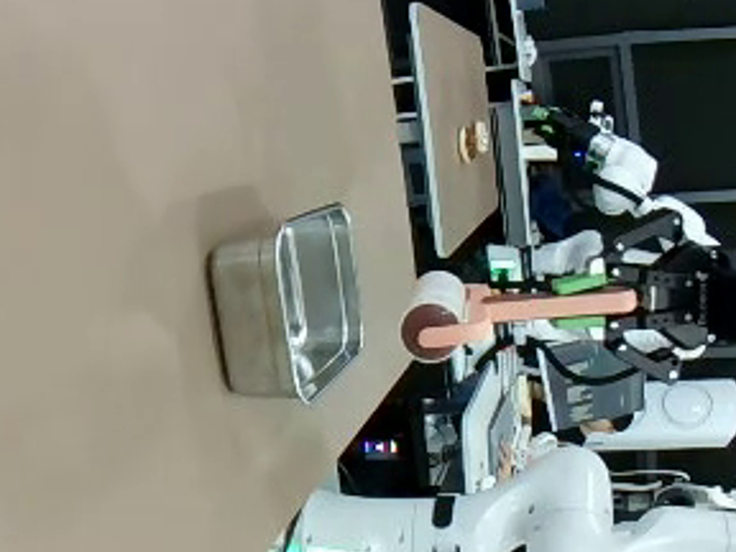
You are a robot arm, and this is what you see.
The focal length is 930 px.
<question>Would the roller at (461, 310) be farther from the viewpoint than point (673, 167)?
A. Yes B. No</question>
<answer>B</answer>
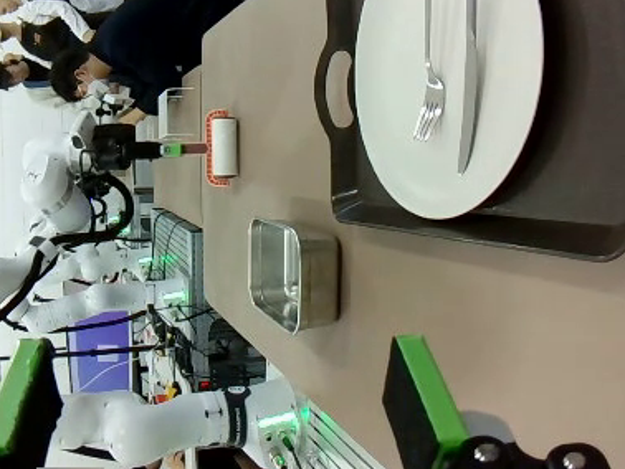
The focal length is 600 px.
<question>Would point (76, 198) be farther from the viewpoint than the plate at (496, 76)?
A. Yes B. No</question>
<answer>A</answer>
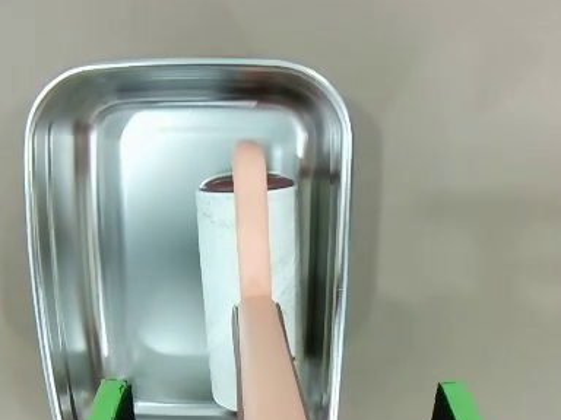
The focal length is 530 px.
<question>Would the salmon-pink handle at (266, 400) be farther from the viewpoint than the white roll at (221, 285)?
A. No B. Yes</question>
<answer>A</answer>
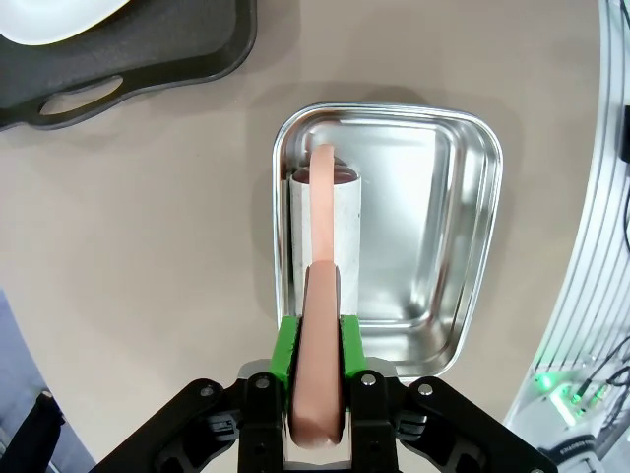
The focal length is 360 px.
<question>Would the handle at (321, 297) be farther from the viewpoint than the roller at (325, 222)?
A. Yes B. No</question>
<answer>B</answer>
